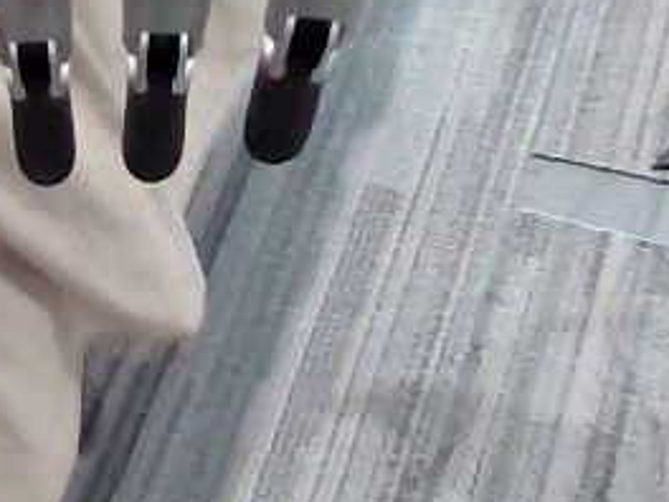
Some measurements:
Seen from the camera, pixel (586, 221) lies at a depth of 69.9 centimeters.
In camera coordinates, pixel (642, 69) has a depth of 76.3 centimeters.
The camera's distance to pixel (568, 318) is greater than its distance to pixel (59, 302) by 33.8 centimeters.
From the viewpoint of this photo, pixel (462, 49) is 78.1 centimeters away.
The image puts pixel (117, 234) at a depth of 33.7 centimeters.
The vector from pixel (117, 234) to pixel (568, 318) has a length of 42.2 centimeters.
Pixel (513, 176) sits 72.0 centimeters from the camera.
